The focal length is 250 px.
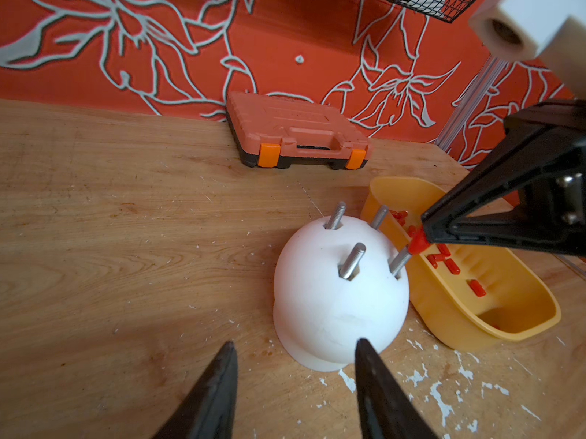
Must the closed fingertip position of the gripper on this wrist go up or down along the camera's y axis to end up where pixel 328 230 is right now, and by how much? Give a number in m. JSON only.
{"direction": "up", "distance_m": 0.040}

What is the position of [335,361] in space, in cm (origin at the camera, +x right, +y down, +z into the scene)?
(3.2, 10.0, 18.9)

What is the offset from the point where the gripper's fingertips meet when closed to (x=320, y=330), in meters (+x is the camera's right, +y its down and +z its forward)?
(0.019, 0.026, 0.080)

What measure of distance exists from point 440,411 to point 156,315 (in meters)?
0.275

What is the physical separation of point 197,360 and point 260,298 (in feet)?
0.257

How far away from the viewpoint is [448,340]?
10.76 inches

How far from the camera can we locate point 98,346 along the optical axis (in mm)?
198

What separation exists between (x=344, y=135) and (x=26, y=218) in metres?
0.469

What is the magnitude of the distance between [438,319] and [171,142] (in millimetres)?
454

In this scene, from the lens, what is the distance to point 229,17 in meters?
0.429

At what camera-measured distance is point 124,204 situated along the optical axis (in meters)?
0.301

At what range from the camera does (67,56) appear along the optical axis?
15.33 inches

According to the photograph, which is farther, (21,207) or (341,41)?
(341,41)

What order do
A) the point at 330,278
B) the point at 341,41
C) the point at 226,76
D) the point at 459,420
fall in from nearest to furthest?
the point at 330,278 < the point at 459,420 < the point at 226,76 < the point at 341,41

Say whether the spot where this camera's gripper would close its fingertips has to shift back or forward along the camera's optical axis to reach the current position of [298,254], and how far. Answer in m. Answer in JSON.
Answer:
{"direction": "forward", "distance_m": 0.094}

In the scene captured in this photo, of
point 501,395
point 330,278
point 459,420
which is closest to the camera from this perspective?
point 330,278

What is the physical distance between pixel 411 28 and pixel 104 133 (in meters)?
0.660

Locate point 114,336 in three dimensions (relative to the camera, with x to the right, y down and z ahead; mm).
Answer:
(-147, 90, 205)

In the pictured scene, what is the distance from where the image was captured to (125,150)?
370 mm

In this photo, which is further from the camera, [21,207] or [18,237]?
[21,207]

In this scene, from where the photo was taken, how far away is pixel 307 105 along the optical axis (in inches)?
21.76

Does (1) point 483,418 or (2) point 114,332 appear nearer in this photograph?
(2) point 114,332

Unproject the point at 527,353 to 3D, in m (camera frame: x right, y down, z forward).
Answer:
(0.290, 0.156, 0.308)

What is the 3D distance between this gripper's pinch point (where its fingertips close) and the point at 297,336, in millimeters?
102

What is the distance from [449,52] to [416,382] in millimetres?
742

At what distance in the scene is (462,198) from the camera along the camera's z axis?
5.86 inches

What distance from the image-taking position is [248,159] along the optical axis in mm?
406
